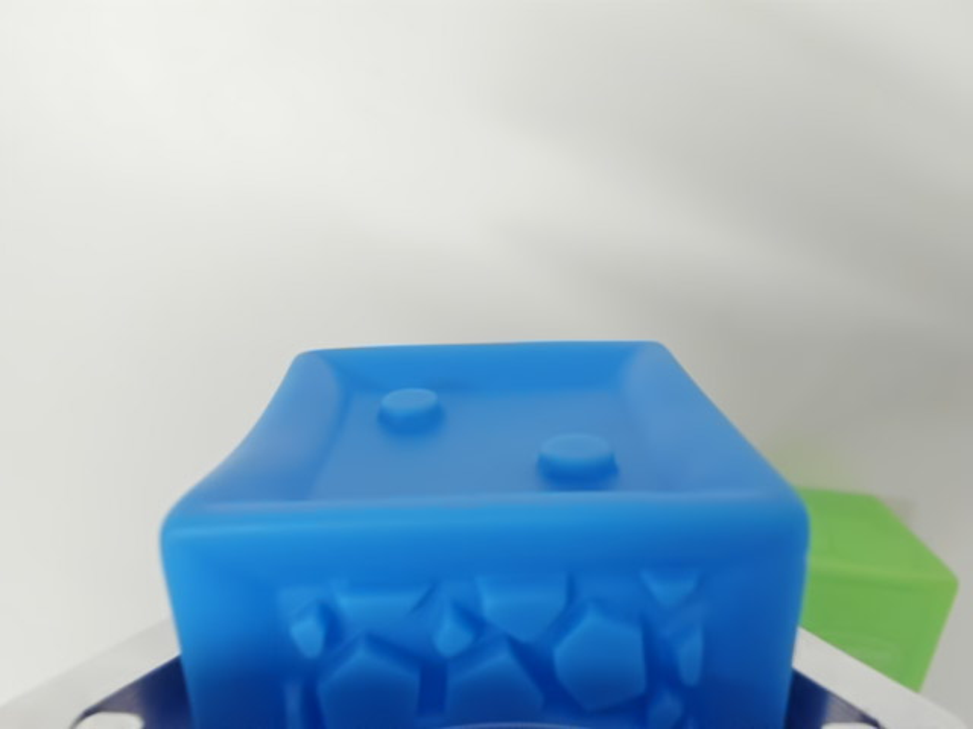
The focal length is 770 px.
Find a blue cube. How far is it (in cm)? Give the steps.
Location: (472, 532)
Edge pixels: (163, 535), (806, 535)
Size in pixels = 806 - 163 = 643 px
Physical size ≈ 5.8 cm
Depth = focal length × physical size / size in pixels = 770 × 5.8 / 643 = 6.9 cm
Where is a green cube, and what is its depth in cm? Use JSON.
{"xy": [879, 593], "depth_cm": 22.3}
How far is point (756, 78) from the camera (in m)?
0.231
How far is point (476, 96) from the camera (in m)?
0.233
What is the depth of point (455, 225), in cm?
24.3
